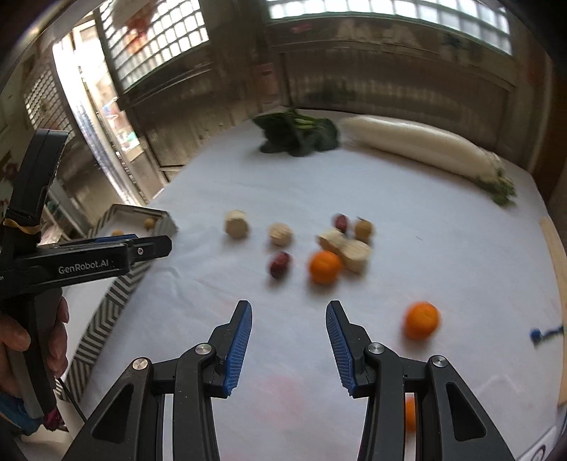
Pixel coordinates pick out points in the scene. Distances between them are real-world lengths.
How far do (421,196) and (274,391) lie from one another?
29.8 cm

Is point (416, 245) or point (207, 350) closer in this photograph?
point (207, 350)

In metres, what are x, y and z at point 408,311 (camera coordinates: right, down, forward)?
(0.114, 0.055, 0.175)

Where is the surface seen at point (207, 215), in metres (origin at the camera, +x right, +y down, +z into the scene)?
(-0.116, -0.055, 0.310)

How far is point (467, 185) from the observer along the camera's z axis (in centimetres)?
25.7

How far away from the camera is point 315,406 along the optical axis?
0.14 metres

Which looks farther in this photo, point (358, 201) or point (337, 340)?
point (358, 201)

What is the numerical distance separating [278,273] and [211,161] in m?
0.34

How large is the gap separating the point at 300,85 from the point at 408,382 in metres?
0.65

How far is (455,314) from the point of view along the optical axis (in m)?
0.16

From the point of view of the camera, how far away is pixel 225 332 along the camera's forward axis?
89 millimetres

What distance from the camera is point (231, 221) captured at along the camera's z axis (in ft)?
0.82

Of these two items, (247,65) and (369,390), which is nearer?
(369,390)

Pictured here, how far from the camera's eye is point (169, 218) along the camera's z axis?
0.919 ft

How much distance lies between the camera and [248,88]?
516 mm

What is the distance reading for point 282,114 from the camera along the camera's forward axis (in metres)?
0.35

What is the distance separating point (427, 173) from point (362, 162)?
0.11 m

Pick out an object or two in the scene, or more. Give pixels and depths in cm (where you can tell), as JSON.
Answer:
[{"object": "bright doorway", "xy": [103, 117]}, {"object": "white cloth", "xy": [442, 255], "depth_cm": 20.0}]
